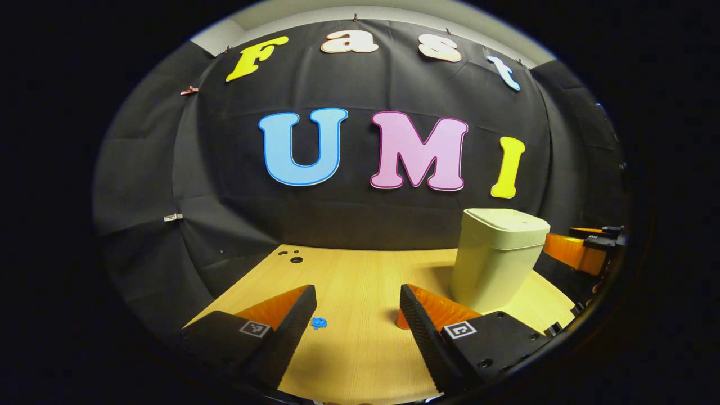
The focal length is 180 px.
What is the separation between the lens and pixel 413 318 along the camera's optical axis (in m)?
0.10

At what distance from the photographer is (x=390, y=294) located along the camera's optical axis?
494 millimetres

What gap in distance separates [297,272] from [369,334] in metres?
0.37

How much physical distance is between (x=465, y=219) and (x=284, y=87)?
808 millimetres

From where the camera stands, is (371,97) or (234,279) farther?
(234,279)

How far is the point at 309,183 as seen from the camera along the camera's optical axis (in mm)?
630

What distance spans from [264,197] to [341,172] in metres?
0.34

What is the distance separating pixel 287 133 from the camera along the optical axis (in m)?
0.56

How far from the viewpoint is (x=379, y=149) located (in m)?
0.59

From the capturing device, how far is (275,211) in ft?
2.27

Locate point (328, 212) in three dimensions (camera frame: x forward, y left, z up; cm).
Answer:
(69.0, 11.8, -1.7)

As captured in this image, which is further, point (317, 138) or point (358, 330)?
point (317, 138)

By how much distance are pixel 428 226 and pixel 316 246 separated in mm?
490

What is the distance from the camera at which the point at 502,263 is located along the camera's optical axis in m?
0.28

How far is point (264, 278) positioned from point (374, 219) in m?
0.48

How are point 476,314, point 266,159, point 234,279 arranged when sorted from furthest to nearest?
point 234,279 > point 266,159 > point 476,314

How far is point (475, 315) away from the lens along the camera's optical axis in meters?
0.08

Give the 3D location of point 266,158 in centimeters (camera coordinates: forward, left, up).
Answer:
(59.1, 34.7, 21.6)

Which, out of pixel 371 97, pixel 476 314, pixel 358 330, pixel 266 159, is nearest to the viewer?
pixel 476 314

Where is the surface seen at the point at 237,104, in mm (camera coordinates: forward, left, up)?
(508, 520, 506)

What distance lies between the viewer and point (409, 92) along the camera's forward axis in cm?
51.0

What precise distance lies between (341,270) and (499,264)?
521 millimetres

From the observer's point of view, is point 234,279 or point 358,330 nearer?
point 358,330
